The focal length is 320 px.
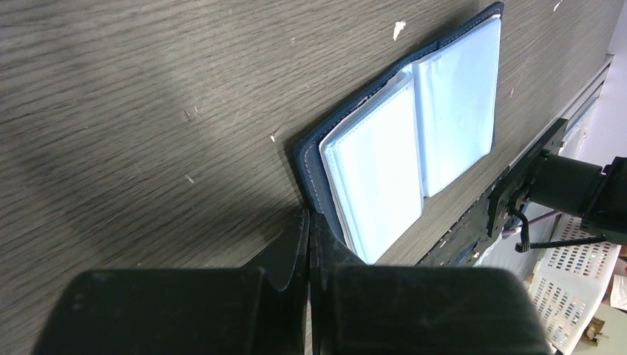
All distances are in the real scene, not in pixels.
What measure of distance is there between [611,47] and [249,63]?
0.637 m

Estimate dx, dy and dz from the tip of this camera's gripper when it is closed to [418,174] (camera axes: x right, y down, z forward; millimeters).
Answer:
(67, -20, 44)

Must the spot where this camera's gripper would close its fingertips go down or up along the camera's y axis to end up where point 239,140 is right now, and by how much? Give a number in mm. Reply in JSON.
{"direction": "up", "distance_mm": 32}

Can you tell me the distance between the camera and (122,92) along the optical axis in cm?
8.6

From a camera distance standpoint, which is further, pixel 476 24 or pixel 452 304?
pixel 476 24

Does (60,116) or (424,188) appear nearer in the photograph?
(60,116)

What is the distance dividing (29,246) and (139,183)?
0.101 feet

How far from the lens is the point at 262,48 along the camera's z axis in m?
0.109

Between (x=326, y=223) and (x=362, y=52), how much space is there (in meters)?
0.077

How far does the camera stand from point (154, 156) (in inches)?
3.84

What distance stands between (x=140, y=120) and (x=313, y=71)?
0.219 feet

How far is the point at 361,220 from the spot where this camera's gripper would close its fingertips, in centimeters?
3.1

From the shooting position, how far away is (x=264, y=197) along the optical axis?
13.3 cm

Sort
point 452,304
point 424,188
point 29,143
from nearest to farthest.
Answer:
point 452,304 → point 29,143 → point 424,188

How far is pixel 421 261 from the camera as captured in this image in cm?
27.6

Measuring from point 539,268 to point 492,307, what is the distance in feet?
2.628

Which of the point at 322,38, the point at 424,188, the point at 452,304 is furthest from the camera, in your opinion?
the point at 424,188

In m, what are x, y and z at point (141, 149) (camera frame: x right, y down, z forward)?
(-0.051, -0.009, 0.094)

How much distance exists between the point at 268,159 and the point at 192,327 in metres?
0.099

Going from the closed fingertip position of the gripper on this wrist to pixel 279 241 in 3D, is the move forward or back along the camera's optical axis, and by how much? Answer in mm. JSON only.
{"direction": "back", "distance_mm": 46}

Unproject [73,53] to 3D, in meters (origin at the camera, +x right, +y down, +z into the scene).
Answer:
(-0.058, -0.030, 0.077)

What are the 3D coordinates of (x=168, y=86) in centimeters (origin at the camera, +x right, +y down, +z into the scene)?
(-4.3, -2.7, 9.4)

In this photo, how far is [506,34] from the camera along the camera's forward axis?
232 millimetres

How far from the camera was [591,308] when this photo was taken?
61.7 cm

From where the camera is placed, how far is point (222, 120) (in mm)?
108

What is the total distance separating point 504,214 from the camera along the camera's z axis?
14.65 inches

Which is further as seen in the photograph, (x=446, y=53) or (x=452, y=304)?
(x=446, y=53)
